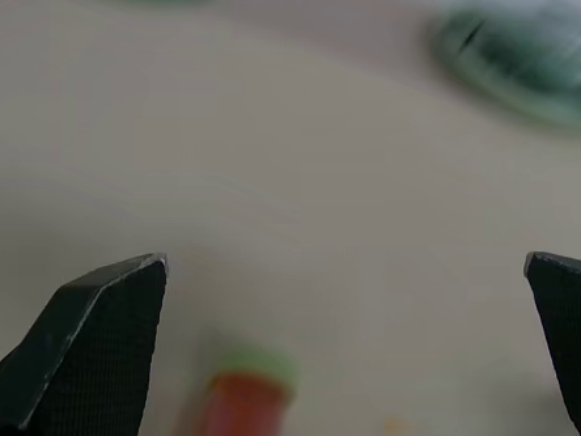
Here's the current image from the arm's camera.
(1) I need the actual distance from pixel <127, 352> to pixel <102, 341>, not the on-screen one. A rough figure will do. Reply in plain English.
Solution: ~0.01 m
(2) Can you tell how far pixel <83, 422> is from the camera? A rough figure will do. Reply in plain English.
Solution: Somewhere near 0.07 m.
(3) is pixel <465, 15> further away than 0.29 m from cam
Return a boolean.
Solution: True
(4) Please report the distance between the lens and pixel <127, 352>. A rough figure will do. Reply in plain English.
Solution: I'd say 0.08 m.
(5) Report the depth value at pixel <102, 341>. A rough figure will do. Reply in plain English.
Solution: It's 0.07 m away.
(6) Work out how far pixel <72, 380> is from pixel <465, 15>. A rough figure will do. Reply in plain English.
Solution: It's about 0.50 m.
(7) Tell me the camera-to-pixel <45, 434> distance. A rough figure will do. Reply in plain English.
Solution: Maybe 0.06 m.
